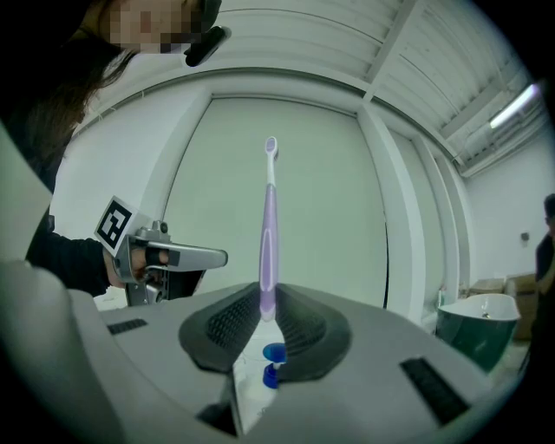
**Which one is more in the foreground, the spot at pixel (172, 144) or the spot at pixel (311, 105)? Answer in JSON.**
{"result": "spot at pixel (172, 144)"}

**How do the spot at pixel (380, 183) and the spot at pixel (234, 223) compare, which is closer to the camera? Answer in JSON.**
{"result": "spot at pixel (234, 223)"}

**How far away does the spot at pixel (349, 153) sit from the point where this was shot, in inches? Answer in JSON.**
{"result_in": 36.2}

**Depth comparison between the spot at pixel (213, 135) and the spot at pixel (212, 284): which is farther? Answer in JSON.**
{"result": "spot at pixel (213, 135)"}

**Find the real distance, not the image one, between the spot at pixel (349, 153) and the spot at pixel (212, 284). Use inches. Answer in JSON.**
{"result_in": 52.1}

**Estimate the distance that separates the spot at pixel (380, 183) and the spot at pixel (234, 223). Use inches. Answer in JSON.**
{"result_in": 45.0}

